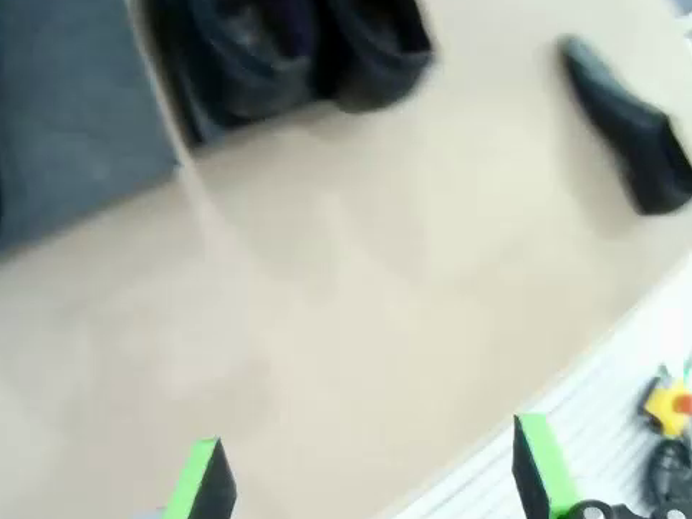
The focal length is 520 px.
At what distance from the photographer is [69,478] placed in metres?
0.362

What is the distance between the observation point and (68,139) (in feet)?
1.100

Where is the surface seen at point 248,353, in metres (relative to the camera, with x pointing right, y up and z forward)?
(-0.083, -0.079, 0.433)

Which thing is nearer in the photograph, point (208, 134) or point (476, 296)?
point (208, 134)

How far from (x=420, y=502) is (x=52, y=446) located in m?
0.449

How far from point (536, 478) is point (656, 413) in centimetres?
79.8

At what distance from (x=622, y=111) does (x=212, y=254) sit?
50.1 centimetres

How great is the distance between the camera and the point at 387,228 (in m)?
0.494

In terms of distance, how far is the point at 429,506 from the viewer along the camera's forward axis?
0.613 metres

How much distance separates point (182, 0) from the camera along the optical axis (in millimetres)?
321

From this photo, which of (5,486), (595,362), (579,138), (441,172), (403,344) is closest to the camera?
(5,486)

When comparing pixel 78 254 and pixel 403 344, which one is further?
pixel 403 344

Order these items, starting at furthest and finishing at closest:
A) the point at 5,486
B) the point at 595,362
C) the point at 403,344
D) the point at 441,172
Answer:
the point at 595,362 > the point at 441,172 > the point at 403,344 > the point at 5,486

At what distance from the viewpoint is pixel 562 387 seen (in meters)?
0.707

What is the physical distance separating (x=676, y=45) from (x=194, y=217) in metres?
0.846

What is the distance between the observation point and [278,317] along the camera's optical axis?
0.447 m

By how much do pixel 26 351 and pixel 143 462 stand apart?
0.134 m

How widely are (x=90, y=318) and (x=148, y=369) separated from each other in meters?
0.064

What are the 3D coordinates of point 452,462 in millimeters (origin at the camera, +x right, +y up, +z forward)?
(105, -200, 483)

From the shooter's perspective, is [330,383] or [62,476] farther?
[330,383]

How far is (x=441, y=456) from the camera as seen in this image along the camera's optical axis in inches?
18.88

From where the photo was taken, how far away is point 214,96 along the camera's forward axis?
0.369 meters

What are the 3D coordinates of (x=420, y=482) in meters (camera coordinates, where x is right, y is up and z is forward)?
(0.071, -0.214, 0.468)
